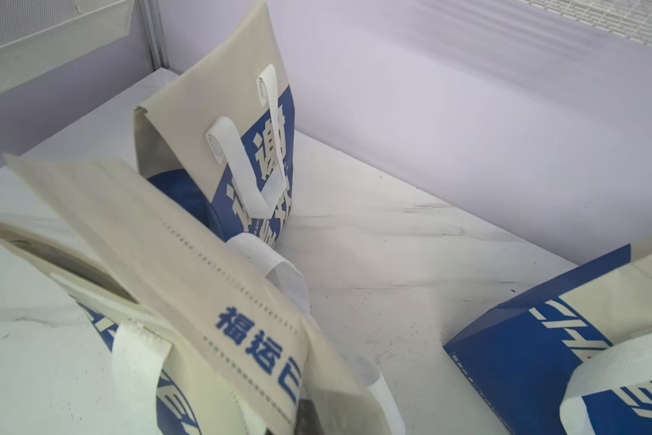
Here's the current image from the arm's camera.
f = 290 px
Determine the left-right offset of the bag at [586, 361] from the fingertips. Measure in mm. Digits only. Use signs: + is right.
248
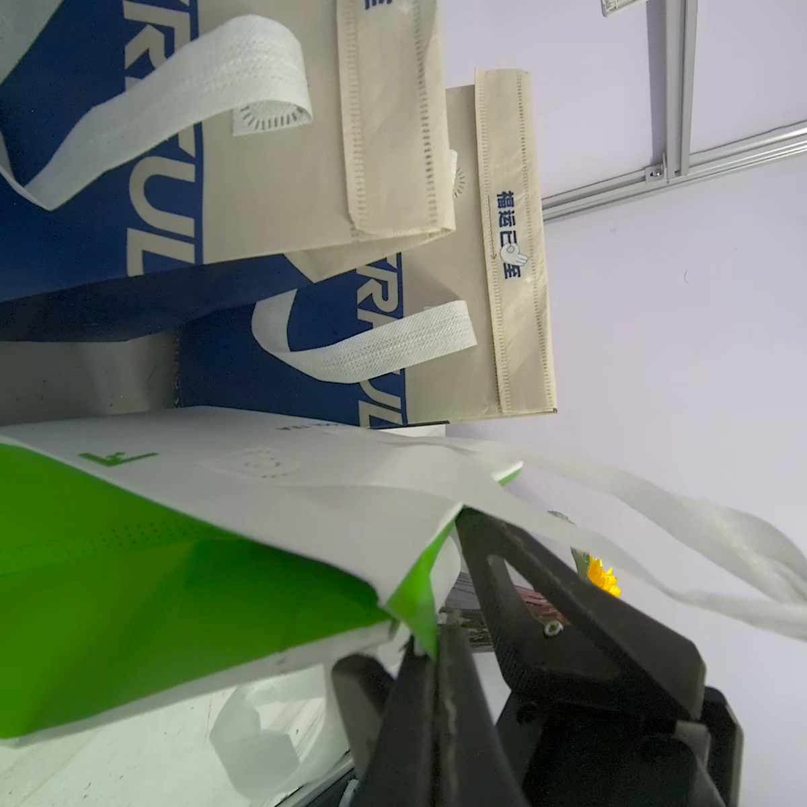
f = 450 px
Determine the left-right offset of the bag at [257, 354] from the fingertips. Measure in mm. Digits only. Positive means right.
-117
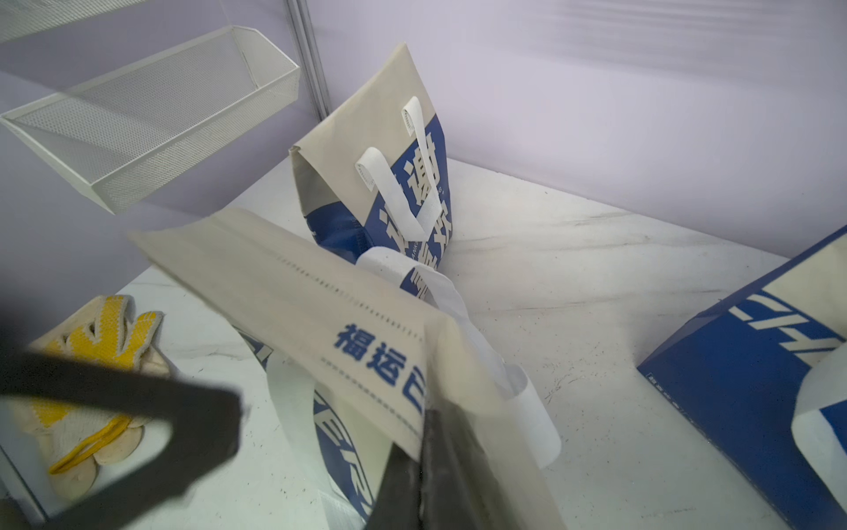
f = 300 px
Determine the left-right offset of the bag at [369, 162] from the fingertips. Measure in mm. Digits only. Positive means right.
-47
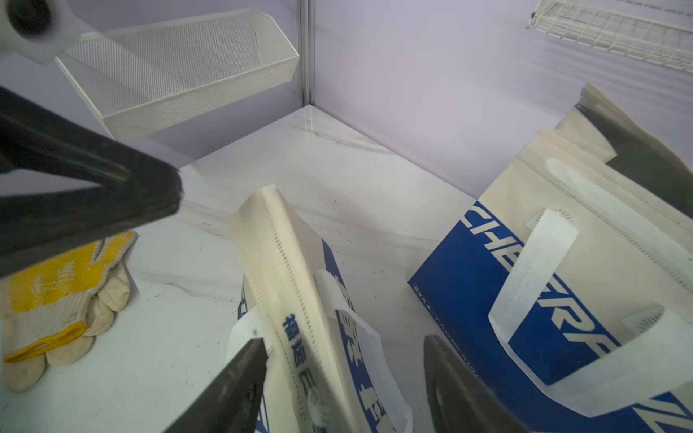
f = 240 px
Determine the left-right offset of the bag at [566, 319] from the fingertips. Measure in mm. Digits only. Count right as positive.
187
